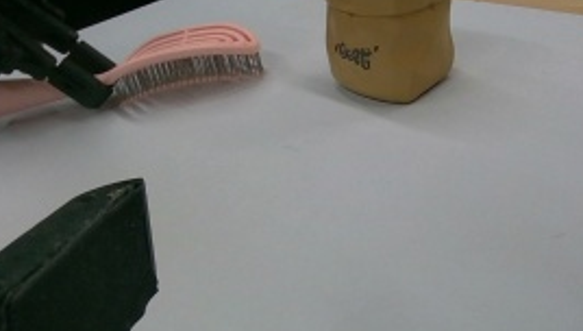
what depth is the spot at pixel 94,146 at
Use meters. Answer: 0.342 m.
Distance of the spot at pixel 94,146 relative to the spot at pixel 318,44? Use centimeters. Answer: 19.5 cm.
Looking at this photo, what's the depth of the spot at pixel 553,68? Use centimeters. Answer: 29.0 cm.
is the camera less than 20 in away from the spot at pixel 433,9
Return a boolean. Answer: True
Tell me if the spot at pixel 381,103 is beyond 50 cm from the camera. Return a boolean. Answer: False
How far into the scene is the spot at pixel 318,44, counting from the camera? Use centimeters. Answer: 40.8 cm.
